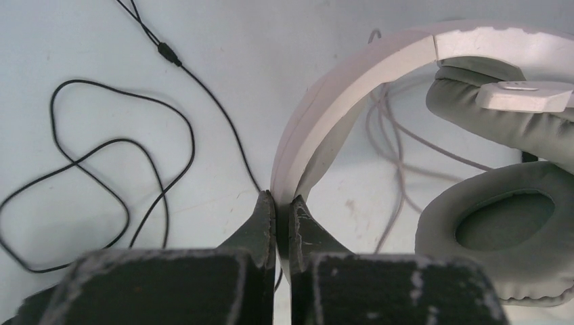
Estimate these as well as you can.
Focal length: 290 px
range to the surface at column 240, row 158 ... 357 millimeters
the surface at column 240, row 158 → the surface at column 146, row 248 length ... 157 millimeters
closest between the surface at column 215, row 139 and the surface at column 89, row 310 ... the surface at column 89, row 310
